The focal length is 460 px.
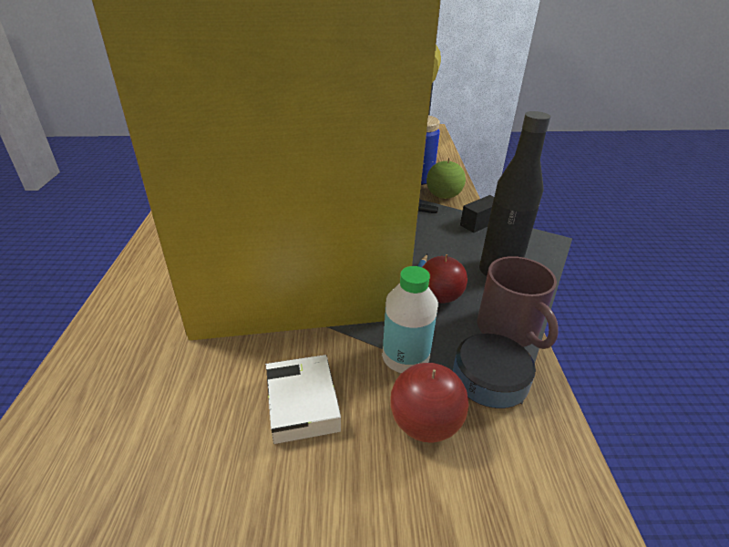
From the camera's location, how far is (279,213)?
478 mm

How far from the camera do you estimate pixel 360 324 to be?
1.936 ft

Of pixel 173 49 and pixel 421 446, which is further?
pixel 421 446

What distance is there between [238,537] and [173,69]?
0.39 meters

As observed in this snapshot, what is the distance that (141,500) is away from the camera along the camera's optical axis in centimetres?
40.3

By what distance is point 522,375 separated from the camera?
48.3cm

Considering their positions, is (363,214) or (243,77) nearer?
(243,77)

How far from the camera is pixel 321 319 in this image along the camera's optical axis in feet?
1.89

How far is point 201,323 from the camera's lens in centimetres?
54.6

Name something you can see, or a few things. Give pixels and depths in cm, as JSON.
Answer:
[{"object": "block", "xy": [477, 214], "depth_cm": 75.7}, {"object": "box", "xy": [302, 399], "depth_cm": 46.4}, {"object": "mug", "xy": [518, 307], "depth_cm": 52.8}, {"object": "can", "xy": [494, 370], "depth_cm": 48.7}]

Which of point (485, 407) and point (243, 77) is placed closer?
point (243, 77)

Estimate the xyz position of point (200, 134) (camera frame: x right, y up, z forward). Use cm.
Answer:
(-14.9, 12.6, 41.7)

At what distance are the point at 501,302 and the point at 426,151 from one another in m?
0.43

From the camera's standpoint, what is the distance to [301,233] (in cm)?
49.7

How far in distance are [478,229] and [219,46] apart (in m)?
0.52

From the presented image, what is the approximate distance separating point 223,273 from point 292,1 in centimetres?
27.7

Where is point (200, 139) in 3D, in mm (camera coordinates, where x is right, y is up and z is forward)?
(-150, 122, 420)

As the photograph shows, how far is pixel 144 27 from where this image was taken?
1.186 ft
